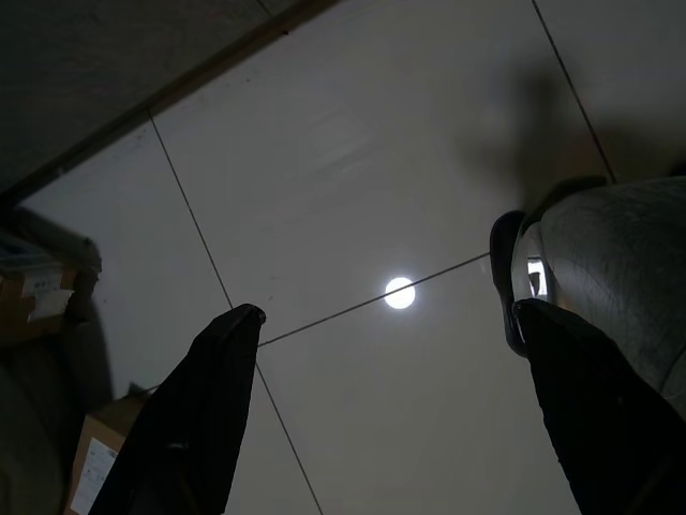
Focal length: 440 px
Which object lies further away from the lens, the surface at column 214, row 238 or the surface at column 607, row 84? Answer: The surface at column 214, row 238.
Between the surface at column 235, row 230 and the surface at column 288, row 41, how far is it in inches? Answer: 11.0 inches.
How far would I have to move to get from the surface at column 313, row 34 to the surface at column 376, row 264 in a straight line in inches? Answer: 13.0 inches.
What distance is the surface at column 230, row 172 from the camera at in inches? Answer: 25.8 inches.
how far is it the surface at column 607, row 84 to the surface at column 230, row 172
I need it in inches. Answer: 20.2 inches.
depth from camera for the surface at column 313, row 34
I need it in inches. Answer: 23.9 inches.
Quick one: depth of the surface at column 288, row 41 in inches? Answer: 24.1 inches.
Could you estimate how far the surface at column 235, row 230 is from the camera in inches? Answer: 26.2 inches.
